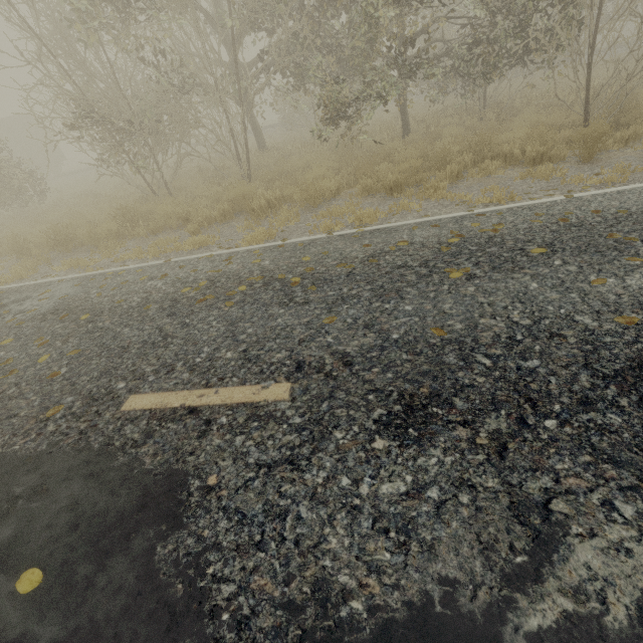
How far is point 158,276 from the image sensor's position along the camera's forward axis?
5.34m

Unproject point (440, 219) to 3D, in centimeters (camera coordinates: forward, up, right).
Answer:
(508, 161, 188)

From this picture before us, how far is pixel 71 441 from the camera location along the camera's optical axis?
8.47 ft

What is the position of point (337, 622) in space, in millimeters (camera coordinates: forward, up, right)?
(1409, -1319, 68)

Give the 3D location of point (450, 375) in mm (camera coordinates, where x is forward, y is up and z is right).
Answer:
(2369, -396, 951)

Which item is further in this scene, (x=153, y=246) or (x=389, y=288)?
(x=153, y=246)

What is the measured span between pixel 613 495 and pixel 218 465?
2.20 m

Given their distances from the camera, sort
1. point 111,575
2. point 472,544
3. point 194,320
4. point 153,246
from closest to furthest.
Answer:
point 472,544 → point 111,575 → point 194,320 → point 153,246

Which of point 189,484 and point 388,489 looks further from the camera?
point 189,484

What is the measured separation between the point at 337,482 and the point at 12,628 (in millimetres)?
1787

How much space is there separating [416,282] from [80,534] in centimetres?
342

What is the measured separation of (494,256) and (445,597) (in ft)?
10.9

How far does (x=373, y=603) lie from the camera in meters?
1.44

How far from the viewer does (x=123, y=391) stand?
2.96m

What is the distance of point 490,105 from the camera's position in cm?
1157

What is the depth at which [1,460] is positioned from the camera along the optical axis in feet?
8.42

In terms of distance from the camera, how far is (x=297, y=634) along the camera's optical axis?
4.60 feet

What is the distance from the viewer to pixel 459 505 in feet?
5.50

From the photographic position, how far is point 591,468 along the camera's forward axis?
1.69 metres

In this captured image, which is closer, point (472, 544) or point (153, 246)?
point (472, 544)

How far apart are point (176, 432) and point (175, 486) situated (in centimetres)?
45

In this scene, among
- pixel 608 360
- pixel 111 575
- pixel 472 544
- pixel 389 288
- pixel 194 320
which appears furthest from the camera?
pixel 194 320
